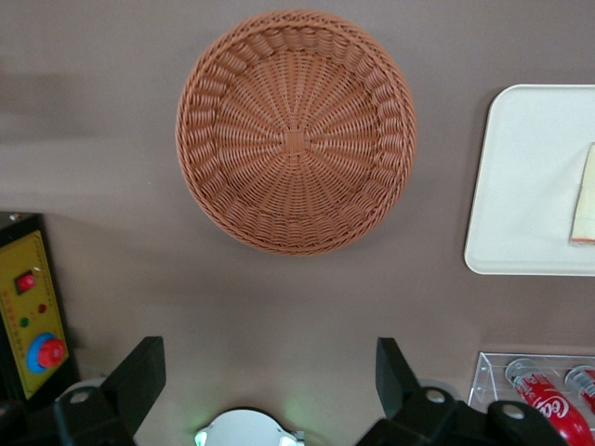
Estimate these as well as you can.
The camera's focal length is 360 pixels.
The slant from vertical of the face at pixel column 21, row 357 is 0 deg.
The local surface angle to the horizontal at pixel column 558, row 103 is 0 deg.
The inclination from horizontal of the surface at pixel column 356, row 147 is 4 deg.
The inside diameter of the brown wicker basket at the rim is 0.274 m.
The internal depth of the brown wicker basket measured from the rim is 0.050 m.
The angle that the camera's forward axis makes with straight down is 19 deg.
